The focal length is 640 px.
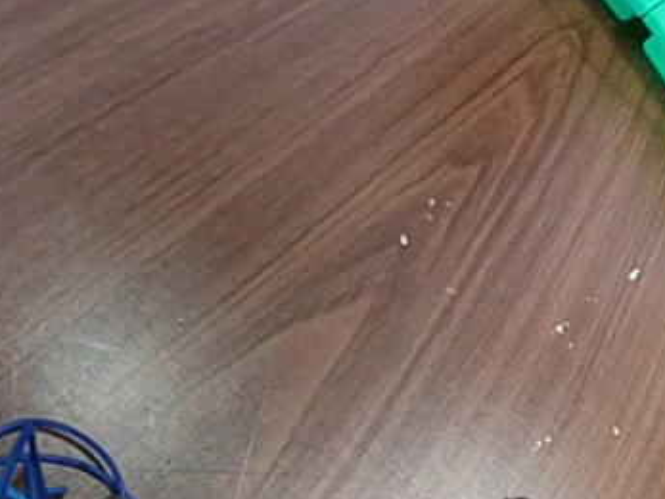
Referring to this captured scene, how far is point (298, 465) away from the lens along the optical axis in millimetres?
185

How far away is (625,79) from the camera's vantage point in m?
0.337

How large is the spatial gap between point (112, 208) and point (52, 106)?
0.041m

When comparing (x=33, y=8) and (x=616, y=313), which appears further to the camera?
(x=616, y=313)

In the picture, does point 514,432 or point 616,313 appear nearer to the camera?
point 514,432

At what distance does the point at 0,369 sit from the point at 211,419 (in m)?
0.061

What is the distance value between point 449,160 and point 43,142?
0.503ft

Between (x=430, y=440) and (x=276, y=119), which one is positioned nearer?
(x=430, y=440)

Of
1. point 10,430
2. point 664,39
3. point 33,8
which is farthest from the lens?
point 664,39

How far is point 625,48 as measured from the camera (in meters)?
0.352

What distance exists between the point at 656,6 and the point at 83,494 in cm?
36.6

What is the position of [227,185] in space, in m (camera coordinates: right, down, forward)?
(-0.035, -0.021, 0.209)

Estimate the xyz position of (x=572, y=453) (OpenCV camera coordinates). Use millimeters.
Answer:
(90, 78, 226)

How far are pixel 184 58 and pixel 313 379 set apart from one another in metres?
0.120

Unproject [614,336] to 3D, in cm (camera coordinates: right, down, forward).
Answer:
(12.0, 3.8, 25.7)

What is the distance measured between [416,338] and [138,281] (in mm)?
94

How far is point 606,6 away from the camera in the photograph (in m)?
0.363

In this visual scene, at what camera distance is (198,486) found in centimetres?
17.1

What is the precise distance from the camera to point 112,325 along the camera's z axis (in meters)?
0.177

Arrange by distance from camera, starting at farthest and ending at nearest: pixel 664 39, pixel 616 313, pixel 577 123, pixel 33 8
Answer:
1. pixel 664 39
2. pixel 577 123
3. pixel 616 313
4. pixel 33 8

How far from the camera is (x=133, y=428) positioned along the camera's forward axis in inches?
6.67

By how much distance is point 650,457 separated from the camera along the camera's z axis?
0.791 feet

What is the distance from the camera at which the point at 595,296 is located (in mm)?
260
